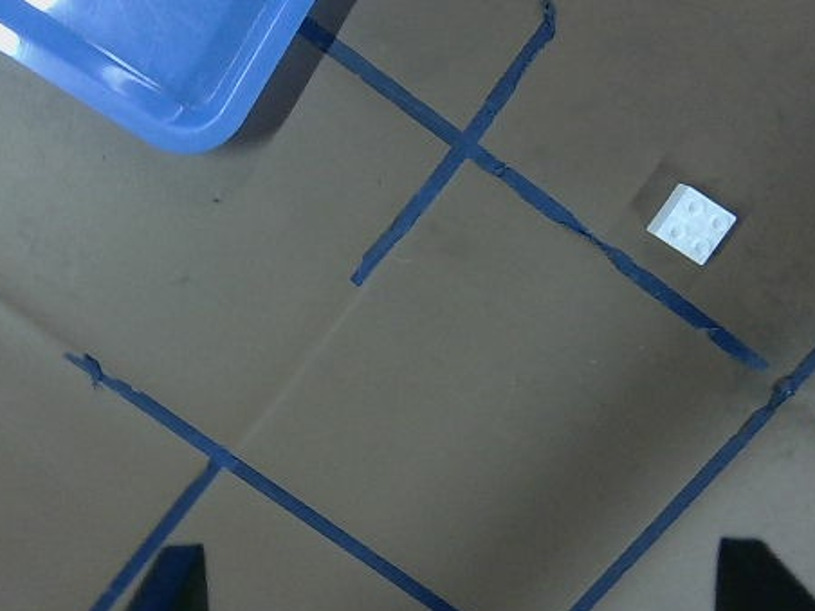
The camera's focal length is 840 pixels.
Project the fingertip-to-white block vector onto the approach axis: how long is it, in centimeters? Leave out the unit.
30.0
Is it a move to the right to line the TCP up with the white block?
Yes.
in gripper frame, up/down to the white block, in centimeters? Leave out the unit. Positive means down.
-4.4
